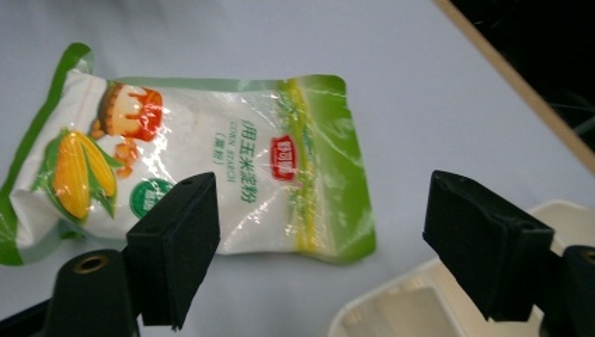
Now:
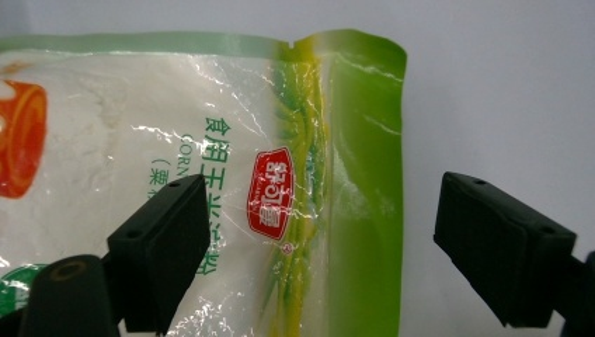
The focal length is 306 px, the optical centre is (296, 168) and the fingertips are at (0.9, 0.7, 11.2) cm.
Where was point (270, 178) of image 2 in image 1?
[281, 149]
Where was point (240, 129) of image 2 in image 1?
[260, 125]
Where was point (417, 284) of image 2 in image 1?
[382, 219]
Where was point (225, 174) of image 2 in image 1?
[255, 147]
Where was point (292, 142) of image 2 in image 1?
[291, 131]
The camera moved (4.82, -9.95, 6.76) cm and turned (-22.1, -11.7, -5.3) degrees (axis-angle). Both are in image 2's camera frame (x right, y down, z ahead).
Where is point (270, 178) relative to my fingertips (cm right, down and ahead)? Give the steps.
Same point in image 1: (281, 149)
Lens distortion: small
With the camera's turn undone = (281, 149) rotated by (22.1, 11.7, 5.3) degrees = (354, 21)
Disparity in y = 21 - 178 = -157 px
Pixels from centre = 21 - 168 = -147 px
Depth = (focal length * move down - pixels from centre * move ahead) / disparity = (306 * (-9.95) - (-147) * 6.76) / (-157) = (-3044.7 - (-993.72)) / (-157) = -2050.98 / (-157) = 13.1 cm
Right of the camera = (x - centre x) * depth / focal length = (270 - 296) * 13.1 / 306 = -1.1 cm
Down from the camera = (y - centre y) * depth / focal length = (178 - 168) * 13.1 / 306 = 0.4 cm
From the fingertips = (right, down, depth) - fingertips = (-1.1, 0.4, 13.1) - (0.9, 0.7, 11.2) = (-2.0, -0.3, 1.9) cm
Would the fingertips close on that exact spot? no
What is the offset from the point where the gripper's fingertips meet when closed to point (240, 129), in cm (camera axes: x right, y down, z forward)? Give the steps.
Same point in image 1: (260, 125)
Lens distortion: small
With the camera's turn undone = (260, 125) rotated by (22.1, 11.7, 5.3) degrees = (334, -10)
Disparity in y = -10 - 129 = -139 px
Pixels from centre = -10 - 168 = -178 px
Depth = (focal length * move down - pixels from centre * move ahead) / disparity = (306 * (-9.95) - (-178) * 6.76) / (-139) = (-3044.7 - (-1203.28)) / (-139) = -1841.42 / (-139) = 13.2 cm
Right of the camera = (x - centre x) * depth / focal length = (240 - 296) * 13.2 / 306 = -2.4 cm
Down from the camera = (y - centre y) * depth / focal length = (129 - 168) * 13.2 / 306 = -1.7 cm
From the fingertips = (right, down, depth) - fingertips = (-2.4, -1.7, 13.2) - (0.9, 0.7, 11.2) = (-3.3, -2.4, 2.0) cm
Would the fingertips close on that exact spot? no
